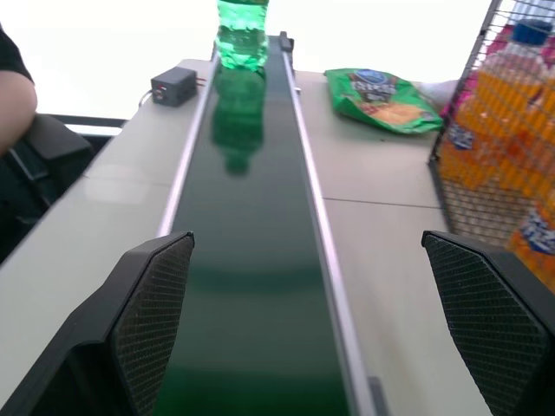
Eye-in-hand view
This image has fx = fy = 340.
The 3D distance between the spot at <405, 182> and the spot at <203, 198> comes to 9.2 in.
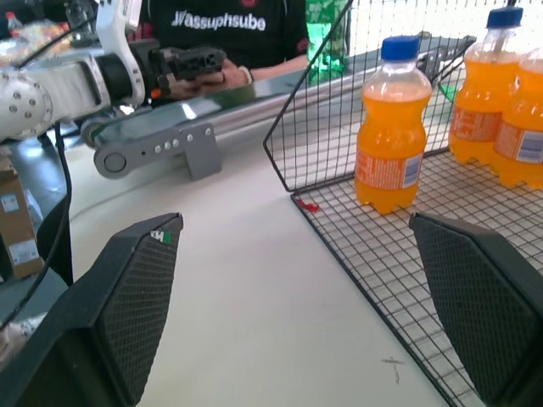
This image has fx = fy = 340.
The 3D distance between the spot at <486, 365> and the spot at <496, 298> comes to 0.6 in.
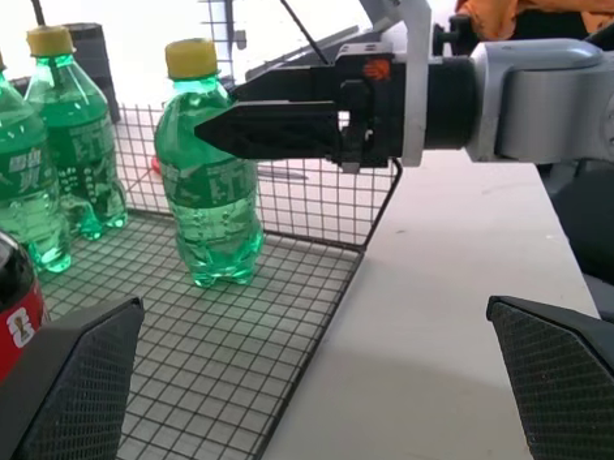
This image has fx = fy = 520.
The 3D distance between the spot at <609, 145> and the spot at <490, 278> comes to 5.6 in.
